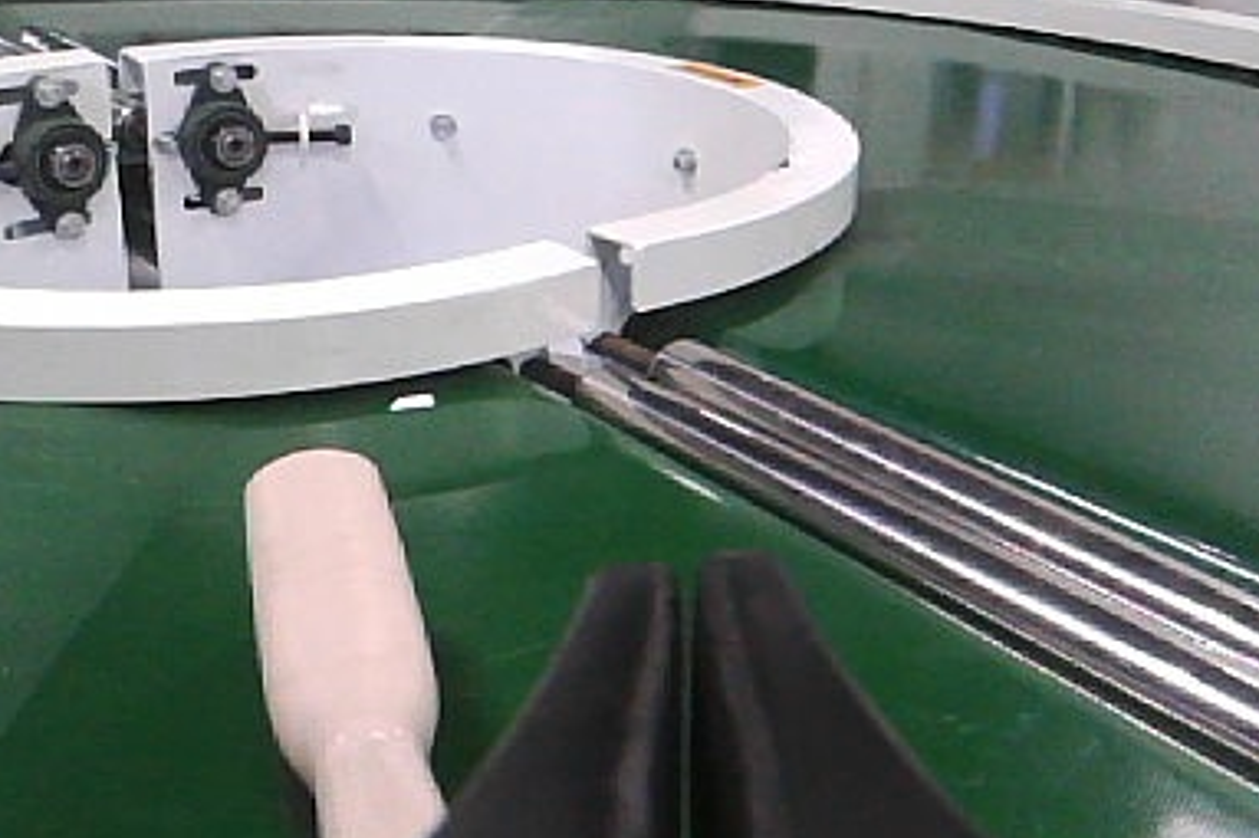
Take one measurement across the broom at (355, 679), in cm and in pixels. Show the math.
Real size ≈ 3.7 cm
Endpoints: (264, 700), (431, 663)
Size in pixels = √((431 − 264)² + (700 − 663)²) = 171 px
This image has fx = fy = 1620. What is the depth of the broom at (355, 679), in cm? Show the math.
Distance = focal length × real size ÷ size in pixels = 1620 × 3.7 ÷ 171 = 35.1 cm
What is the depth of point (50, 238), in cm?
106.8
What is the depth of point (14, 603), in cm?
49.6
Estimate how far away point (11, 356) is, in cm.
61.8
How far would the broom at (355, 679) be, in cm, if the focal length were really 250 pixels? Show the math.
Distance = focal length × real size ÷ size in pixels = 250 × 3.7 ÷ 171 = 5.4 cm
